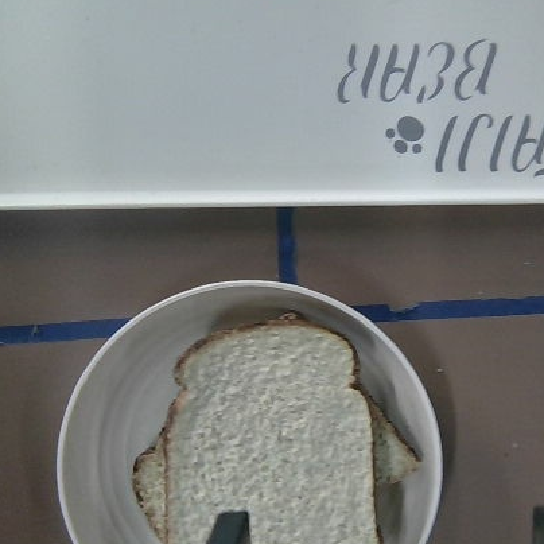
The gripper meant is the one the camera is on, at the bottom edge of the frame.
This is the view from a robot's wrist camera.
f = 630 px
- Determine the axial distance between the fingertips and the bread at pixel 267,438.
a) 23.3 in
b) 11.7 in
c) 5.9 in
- c
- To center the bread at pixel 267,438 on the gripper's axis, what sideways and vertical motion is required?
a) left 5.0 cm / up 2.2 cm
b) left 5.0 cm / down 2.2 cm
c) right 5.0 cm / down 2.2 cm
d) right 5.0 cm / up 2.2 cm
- b
